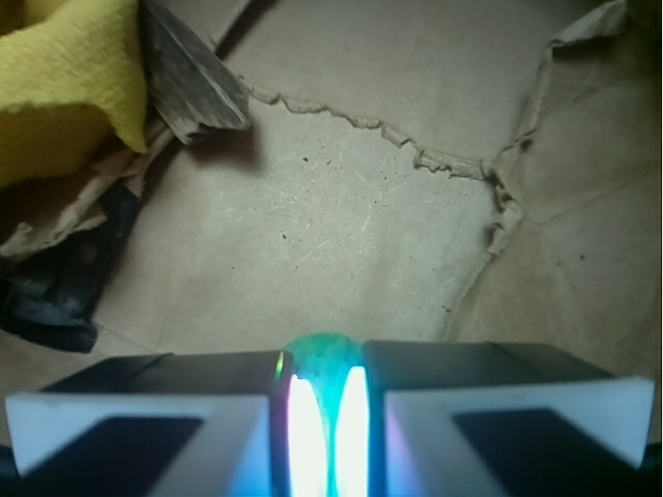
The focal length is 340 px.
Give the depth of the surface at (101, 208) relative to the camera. 0.095m
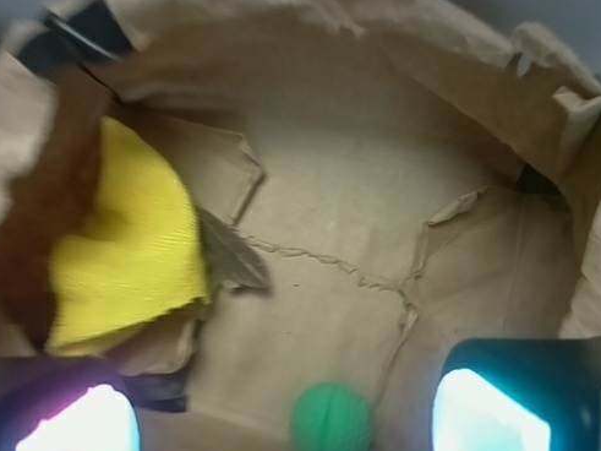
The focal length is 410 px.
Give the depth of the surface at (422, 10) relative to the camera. 0.156m
